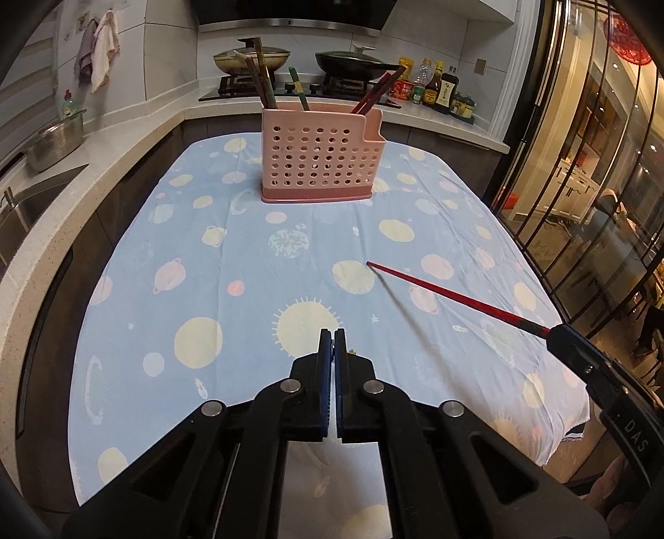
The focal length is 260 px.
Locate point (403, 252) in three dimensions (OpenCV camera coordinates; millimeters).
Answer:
(95, -22, 334)

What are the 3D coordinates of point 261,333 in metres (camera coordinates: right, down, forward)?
(-0.067, 0.061, 0.228)

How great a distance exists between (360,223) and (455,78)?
43.92 inches

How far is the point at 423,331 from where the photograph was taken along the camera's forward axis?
254mm

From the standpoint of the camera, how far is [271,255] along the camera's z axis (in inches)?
11.62

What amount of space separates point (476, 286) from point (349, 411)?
308 mm

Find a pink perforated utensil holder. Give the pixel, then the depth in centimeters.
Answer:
(322, 160), 33.8 centimeters

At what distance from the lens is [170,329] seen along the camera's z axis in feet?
0.689

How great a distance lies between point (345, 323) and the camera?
0.250m

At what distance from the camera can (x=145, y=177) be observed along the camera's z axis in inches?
18.17

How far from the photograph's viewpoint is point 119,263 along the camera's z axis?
249 mm

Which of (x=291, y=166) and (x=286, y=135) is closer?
(x=286, y=135)

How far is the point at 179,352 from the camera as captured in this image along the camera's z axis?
0.648ft

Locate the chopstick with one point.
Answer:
(448, 292)

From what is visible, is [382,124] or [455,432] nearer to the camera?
[455,432]

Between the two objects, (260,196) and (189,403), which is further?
(260,196)

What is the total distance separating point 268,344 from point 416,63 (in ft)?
4.986

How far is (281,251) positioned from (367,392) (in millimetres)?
246

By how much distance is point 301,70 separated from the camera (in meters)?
1.006
